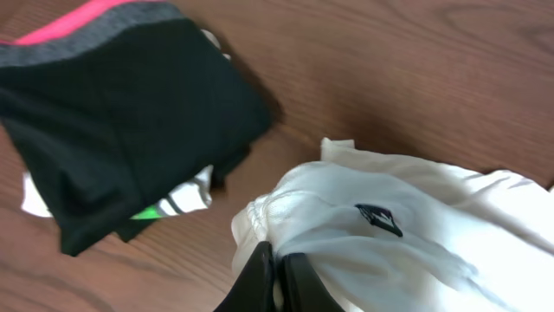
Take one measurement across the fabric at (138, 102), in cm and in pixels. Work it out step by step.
Real size ≈ 19.7 cm
Endpoints: (21, 157), (228, 61)
Apparent size = sqrt((228 - 21)^2 + (157 - 61)^2) = 228 px
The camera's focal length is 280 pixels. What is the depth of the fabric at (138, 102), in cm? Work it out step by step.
Distance from the camera = focal length * real size / apparent size = 280 * 19.7 / 228 = 24.2 cm
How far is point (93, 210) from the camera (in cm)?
21.1
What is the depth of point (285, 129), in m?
0.336
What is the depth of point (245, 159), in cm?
32.6
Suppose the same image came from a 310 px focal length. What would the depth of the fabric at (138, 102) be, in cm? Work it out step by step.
Distance from the camera = focal length * real size / apparent size = 310 * 19.7 / 228 = 26.8 cm
